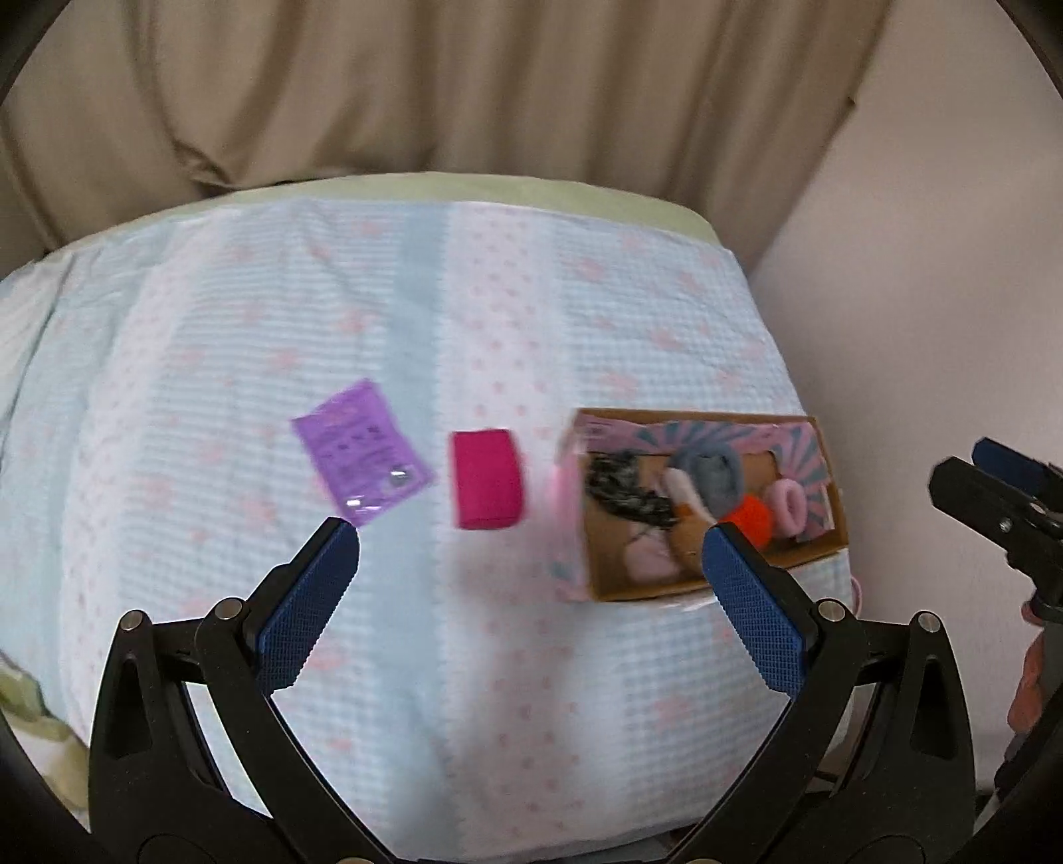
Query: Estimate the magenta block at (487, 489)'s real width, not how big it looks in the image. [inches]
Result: 2.9 in
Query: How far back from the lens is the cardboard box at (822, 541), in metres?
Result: 0.373 m
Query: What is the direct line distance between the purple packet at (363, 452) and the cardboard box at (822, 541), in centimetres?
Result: 54.6 cm
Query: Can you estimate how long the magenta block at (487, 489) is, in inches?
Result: 4.2 in
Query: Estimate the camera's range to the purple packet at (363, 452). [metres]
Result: 0.436 m
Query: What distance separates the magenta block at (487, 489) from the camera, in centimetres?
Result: 40.4 cm
